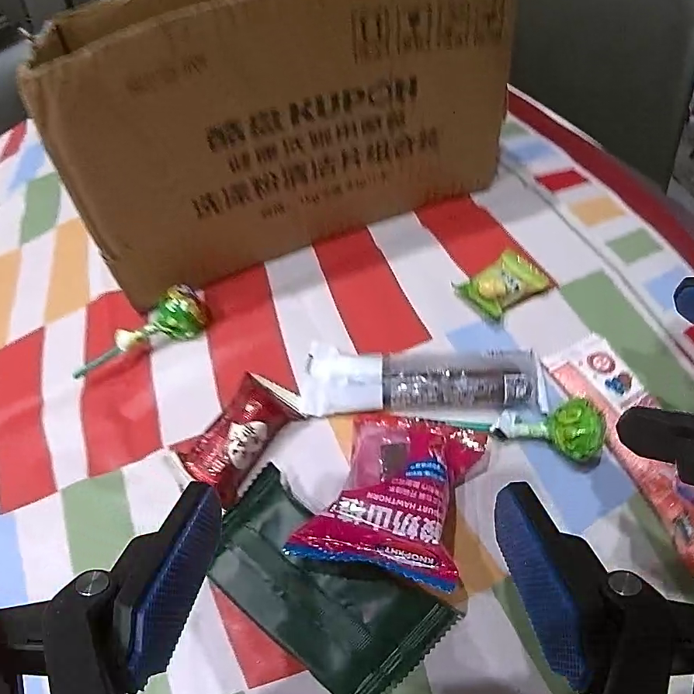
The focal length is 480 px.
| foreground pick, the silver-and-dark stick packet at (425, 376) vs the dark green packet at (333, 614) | dark green packet |
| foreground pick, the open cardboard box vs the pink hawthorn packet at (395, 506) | pink hawthorn packet |
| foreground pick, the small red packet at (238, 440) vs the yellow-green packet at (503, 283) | small red packet |
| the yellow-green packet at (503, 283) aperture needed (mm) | 23 |
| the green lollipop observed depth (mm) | 172 |
